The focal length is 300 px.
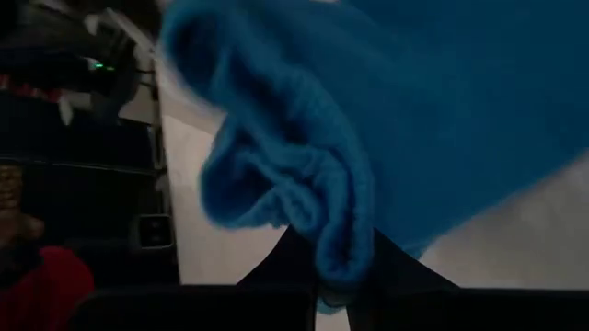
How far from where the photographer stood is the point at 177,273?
383mm

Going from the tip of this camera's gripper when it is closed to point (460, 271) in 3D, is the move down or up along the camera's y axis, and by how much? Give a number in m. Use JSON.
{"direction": "down", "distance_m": 0.041}

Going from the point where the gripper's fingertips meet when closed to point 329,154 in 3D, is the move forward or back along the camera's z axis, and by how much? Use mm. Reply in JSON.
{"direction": "back", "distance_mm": 26}

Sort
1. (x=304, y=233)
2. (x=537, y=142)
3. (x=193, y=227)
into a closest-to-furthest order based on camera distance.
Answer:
(x=304, y=233) < (x=537, y=142) < (x=193, y=227)

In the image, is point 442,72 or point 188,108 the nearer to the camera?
point 442,72

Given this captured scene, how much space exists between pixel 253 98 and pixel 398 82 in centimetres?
10.7

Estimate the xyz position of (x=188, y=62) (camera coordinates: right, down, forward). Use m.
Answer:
(-0.036, -0.035, 0.099)

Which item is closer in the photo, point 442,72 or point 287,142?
point 287,142

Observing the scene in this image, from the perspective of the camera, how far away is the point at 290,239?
7.7 cm

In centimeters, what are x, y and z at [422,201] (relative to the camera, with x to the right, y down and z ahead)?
(6.5, 1.8, 15.4)

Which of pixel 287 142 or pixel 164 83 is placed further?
pixel 164 83

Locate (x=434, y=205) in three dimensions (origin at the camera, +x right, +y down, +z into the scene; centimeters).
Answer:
(7.1, 2.0, 15.3)

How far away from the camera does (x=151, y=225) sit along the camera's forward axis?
1.228 ft

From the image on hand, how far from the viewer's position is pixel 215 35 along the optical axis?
9.8 centimetres

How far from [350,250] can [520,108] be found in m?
0.124

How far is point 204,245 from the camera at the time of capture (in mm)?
342

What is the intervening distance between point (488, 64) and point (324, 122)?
0.117 m

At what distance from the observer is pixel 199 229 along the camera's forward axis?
352 mm

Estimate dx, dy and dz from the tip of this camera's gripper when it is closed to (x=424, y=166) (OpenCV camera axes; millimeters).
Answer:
(57, -19, 47)

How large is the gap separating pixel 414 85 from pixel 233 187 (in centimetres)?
12.1

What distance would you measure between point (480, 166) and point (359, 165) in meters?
0.101

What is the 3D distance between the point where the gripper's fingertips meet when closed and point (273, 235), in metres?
0.169

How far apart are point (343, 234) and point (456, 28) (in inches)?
5.74

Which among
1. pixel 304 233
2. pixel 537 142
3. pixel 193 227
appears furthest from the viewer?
pixel 193 227

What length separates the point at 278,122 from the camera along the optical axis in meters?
0.093

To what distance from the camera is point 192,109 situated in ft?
1.262

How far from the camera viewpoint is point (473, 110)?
15.0cm
